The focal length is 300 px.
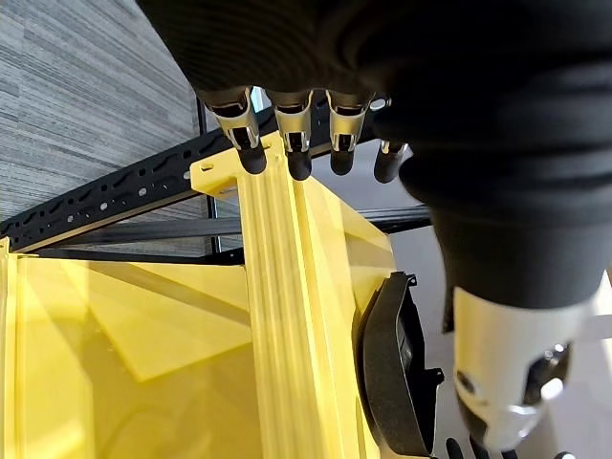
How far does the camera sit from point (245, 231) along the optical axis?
0.229 m

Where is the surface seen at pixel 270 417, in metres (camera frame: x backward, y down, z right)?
(-0.198, 0.113, -0.027)

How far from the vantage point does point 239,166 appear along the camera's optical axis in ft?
0.786

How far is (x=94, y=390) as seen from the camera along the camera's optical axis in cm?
40.6

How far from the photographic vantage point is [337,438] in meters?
0.194

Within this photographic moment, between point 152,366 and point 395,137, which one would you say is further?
point 152,366

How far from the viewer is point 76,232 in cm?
33.6

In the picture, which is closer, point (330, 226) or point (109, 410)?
point (330, 226)

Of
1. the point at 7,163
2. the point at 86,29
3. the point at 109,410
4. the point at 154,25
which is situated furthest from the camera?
the point at 86,29

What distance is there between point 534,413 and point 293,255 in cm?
15.6

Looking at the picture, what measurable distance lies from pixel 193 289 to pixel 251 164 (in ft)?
1.635

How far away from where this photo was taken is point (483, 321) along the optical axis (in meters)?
0.066

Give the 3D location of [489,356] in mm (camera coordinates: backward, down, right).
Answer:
(-69, 25, 41)

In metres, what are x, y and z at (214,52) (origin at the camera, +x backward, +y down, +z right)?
(-0.071, -0.046, -0.023)

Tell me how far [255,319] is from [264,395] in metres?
0.050

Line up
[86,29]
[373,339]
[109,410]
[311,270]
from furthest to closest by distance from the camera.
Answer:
1. [86,29]
2. [109,410]
3. [373,339]
4. [311,270]

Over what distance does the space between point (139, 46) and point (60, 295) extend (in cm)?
82.8

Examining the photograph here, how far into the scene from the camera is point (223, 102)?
0.101 meters

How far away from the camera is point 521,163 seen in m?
0.048

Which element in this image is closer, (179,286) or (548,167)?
(548,167)

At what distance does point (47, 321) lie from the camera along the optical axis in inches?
15.05

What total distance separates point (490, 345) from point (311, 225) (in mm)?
169

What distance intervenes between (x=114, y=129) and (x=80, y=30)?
243 mm
